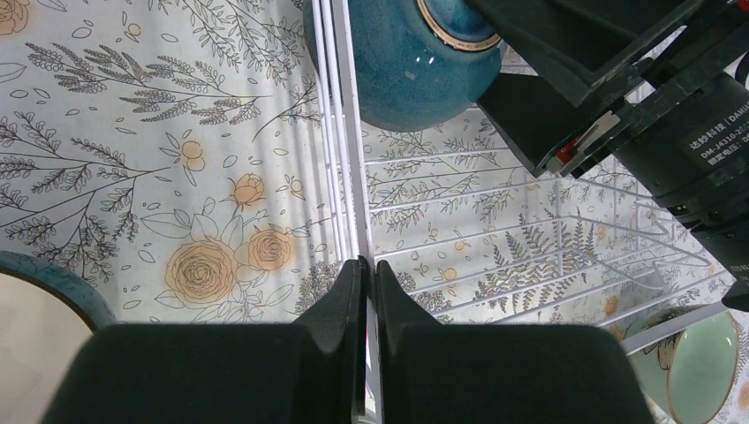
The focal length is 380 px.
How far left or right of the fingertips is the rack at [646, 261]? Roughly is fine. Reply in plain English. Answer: 29 centimeters right or so.
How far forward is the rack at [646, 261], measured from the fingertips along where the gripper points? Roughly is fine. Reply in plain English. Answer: I'd say 14 centimeters.
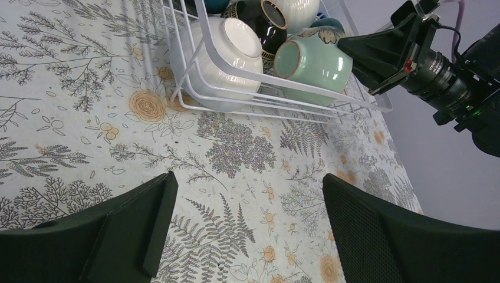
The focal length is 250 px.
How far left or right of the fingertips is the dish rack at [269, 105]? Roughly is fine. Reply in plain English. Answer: 3 centimeters right or so.
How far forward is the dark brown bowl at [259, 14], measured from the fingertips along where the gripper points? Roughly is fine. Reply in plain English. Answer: I'd say 28 centimeters.
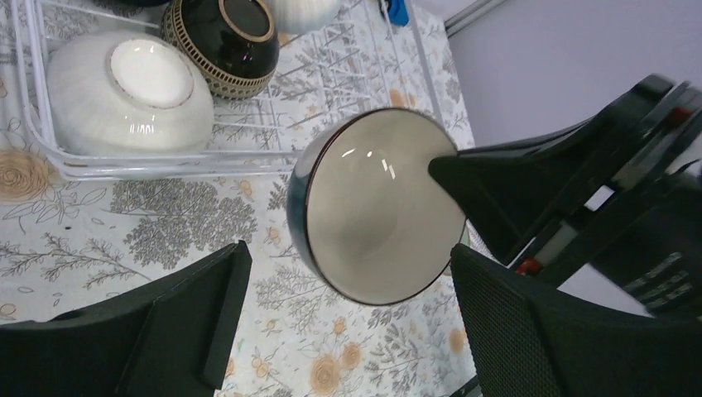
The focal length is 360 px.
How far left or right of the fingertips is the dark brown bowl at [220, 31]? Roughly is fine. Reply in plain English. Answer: 11 centimeters left or so.
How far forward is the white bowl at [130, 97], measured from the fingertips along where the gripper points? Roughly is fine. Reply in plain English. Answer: I'd say 12 centimeters.
